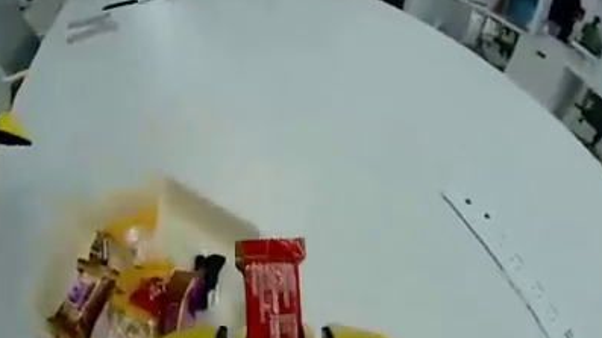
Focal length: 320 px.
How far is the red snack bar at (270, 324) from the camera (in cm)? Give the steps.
Actual span ≈ 2.4 cm
Edge pixels: (245, 325), (302, 323)
Span in pixels = √((302 − 245)² + (325 − 323)²) = 57 px
Depth = focal length × actual span / span in pixels = 320 × 2.4 / 57 = 13.5 cm
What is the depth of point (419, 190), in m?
0.37
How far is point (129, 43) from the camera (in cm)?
61.2
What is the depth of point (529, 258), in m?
0.31
